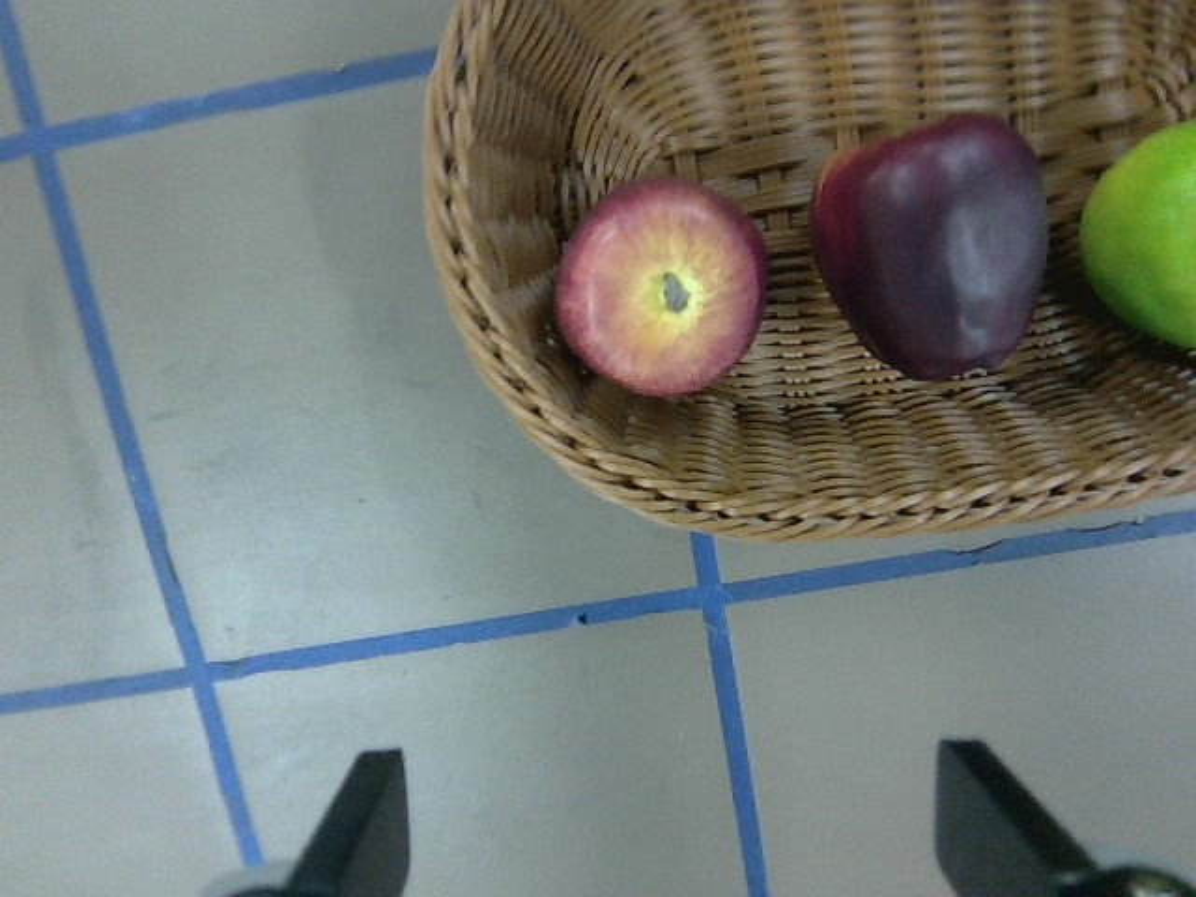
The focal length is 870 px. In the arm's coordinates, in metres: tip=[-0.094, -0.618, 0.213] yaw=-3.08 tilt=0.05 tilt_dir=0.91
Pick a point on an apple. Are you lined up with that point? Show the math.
Apple: at (662, 281)
Where the gripper would land: (650, 514)
Offset right in the image ≈ 0.004 m
Offset up in the image ≈ 0.094 m
Image right, in the arm's axes = (cos(yaw), sin(yaw)) = (cos(-3.08), sin(-3.08)) = (-0.998, -0.062)
Image up, in the arm's axes = (-sin(yaw), cos(yaw)) = (0.062, -0.998)
Move = offset right × image right + offset up × image up = 0.004 × (-0.998, -0.062) + 0.094 × (0.062, -0.998) = (0.002, -0.094) m
New position = tip + move = (-0.094, -0.618) + (0.002, -0.094) = (-0.092, -0.712) m
Distance to move = √(0.002² + (-0.094)²) = 0.094 m
Lined up (within 0.02 m)? 0.094 ≥ 0.02, so no
